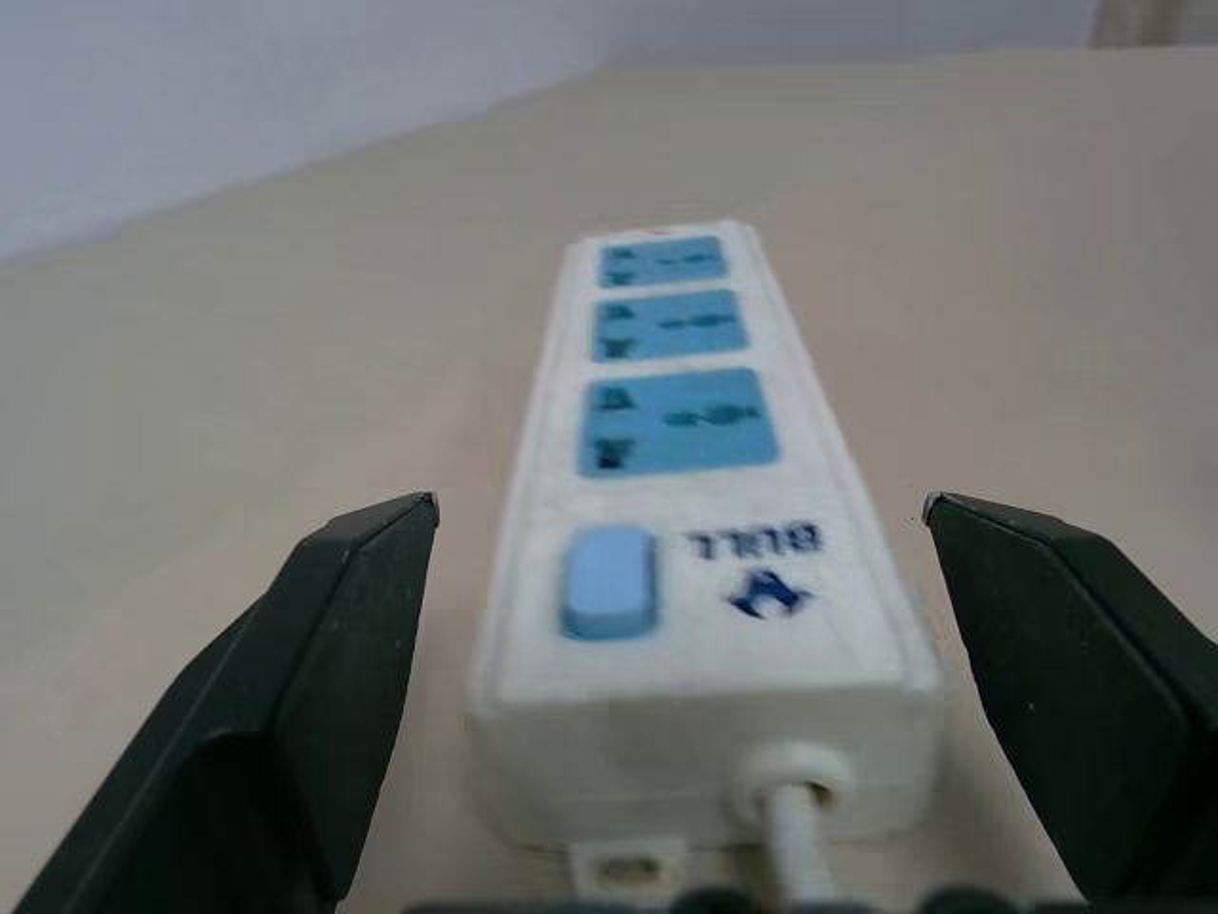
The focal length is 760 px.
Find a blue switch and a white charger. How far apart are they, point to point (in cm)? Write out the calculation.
Blue switch: pixel (611, 560), depth: about 9.8 cm
White charger: pixel (708, 667), depth: about 8.6 cm
Gap in the image plane: about 1.5 cm
Depth gap = 9.8 - 8.6 = 1.2 cm
Total distance = sqrt(gap in the image plane^2 + depth gap^2) = sqrt(1.5^2 + 1.2^2) = 1.9 cm
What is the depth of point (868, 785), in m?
0.092
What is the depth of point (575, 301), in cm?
18.4
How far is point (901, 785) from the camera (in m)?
0.092
